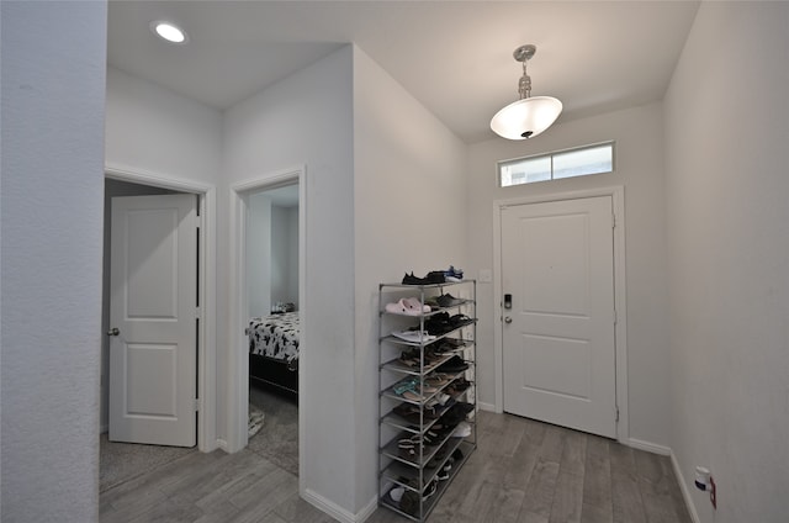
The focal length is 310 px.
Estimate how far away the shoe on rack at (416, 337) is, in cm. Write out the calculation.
Endpoints: (392, 336), (435, 336)
Physical span ≈ 25.5 cm
Apparent span = 435 − 392 = 43 px
Distance = focal length × physical span ÷ apparent span = 310 × 25.5 ÷ 43 = 183.8 cm
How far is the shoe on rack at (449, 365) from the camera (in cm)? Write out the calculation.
Endpoints: (436, 371), (463, 358)
Physical span ≈ 21.2 cm
Apparent span = √((463 − 436)² + (371 − 358)²) = 30 px
Distance = focal length × physical span ÷ apparent span = 310 × 21.2 ÷ 30 = 219.1 cm
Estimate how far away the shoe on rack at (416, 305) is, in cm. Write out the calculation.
Endpoints: (402, 306), (430, 306)
Physical span ≈ 17.5 cm
Apparent span = 430 − 402 = 28 px
Distance = focal length × physical span ÷ apparent span = 310 × 17.5 ÷ 28 = 193.8 cm
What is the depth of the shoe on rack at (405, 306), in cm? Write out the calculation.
Endpoints: (384, 307), (421, 307)
Physical span ≈ 22.3 cm
Apparent span = 421 − 384 = 37 px
Distance = focal length × physical span ÷ apparent span = 310 × 22.3 ÷ 37 = 186.8 cm
